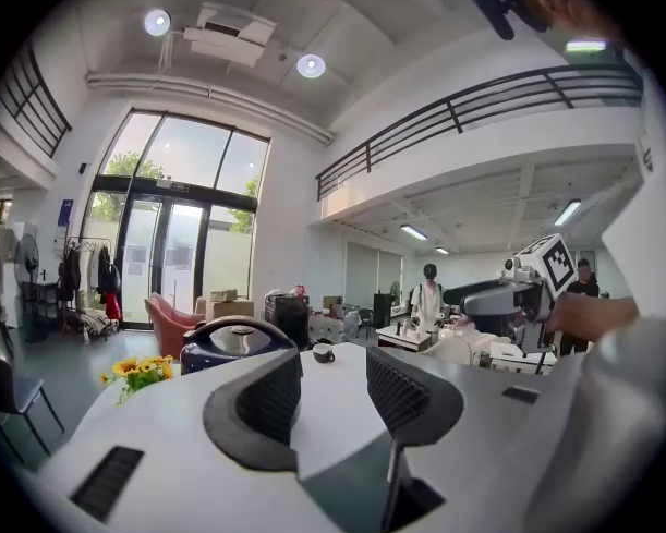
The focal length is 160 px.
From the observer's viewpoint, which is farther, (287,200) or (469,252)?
(469,252)

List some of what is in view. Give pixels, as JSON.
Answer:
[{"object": "cooker", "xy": [233, 343]}]

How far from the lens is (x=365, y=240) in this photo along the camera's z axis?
4.84 m

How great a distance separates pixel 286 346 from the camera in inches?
14.39

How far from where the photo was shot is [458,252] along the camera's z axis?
17.018 ft

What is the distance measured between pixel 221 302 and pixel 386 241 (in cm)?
506.9

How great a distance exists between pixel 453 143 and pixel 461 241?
14.171ft

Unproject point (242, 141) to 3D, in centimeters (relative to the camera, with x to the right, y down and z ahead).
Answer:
(-209.5, -292.0, 300.2)

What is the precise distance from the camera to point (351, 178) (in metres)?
2.95

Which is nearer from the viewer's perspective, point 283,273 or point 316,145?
point 283,273

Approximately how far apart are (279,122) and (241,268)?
352.4 cm

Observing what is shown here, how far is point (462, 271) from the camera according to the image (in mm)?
5032

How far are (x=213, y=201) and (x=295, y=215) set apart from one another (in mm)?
1738

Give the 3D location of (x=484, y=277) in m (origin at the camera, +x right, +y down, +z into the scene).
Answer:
(5.176, 0.357, 4.444)

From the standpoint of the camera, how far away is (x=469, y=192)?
208.5 cm

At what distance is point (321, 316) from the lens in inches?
120.68

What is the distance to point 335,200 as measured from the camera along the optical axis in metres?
2.98

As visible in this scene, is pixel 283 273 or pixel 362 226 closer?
pixel 283 273
